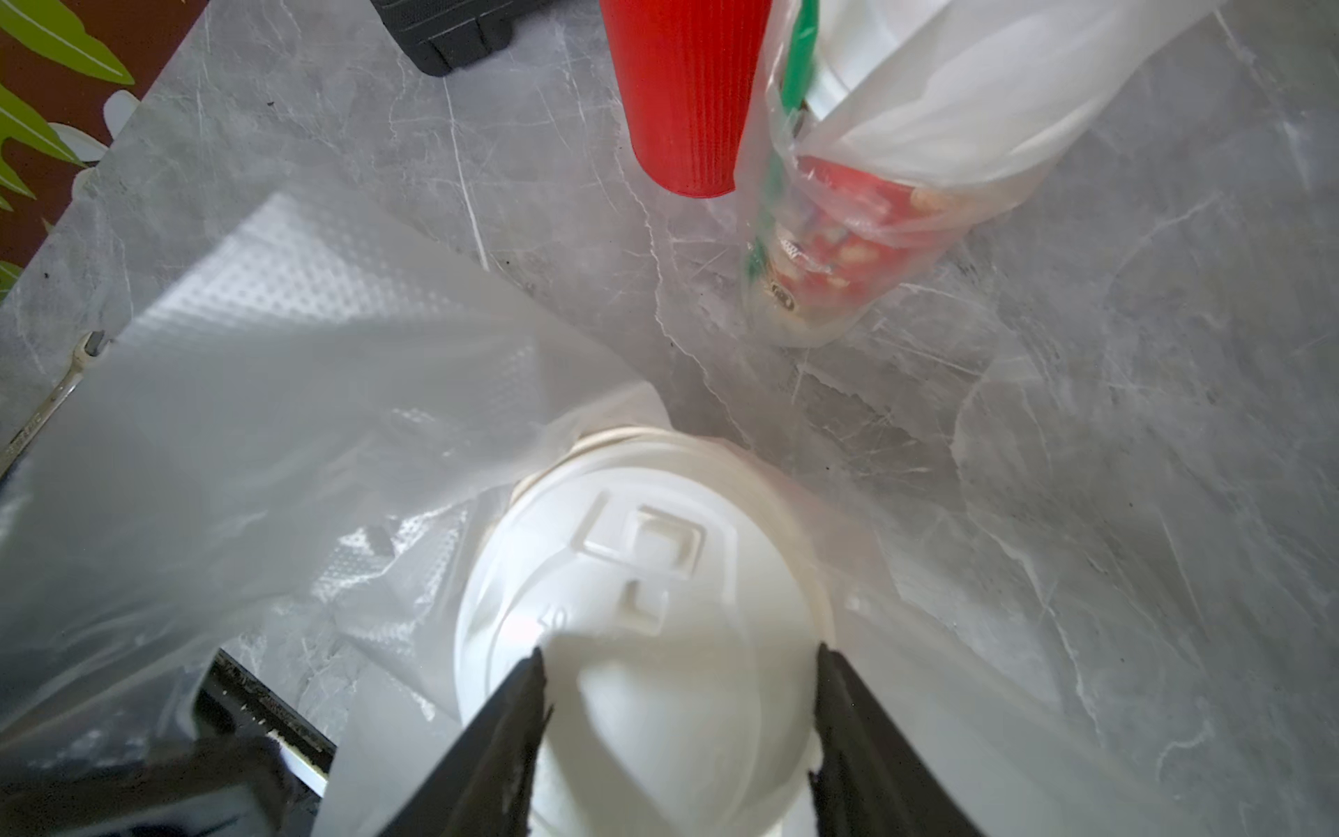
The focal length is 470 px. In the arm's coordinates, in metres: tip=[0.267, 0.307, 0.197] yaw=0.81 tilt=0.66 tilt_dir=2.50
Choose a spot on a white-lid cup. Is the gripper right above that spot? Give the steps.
White-lid cup: pixel (637, 573)
Spot straight below the gripper: (669, 685)
Error right in the image ≈ -0.006 m
Error up in the image ≈ 0.021 m
Image right, in the arm's axes = (cos(yaw), sin(yaw)) = (cos(0.81), sin(0.81)) = (0.689, 0.724)
Image up, in the arm's axes = (-sin(yaw), cos(yaw)) = (-0.724, 0.689)
Move = error right · image right + error up · image up = -0.006 · (0.689, 0.724) + 0.021 · (-0.724, 0.689) = (-0.019, 0.010) m
Target = tip + move = (0.267, 0.307) + (-0.019, 0.010) = (0.248, 0.317) m
Length of the move = √((-0.019)² + 0.010²) = 0.021 m
Lined up (within 0.02 m)? 0.021 ≥ 0.02, so no
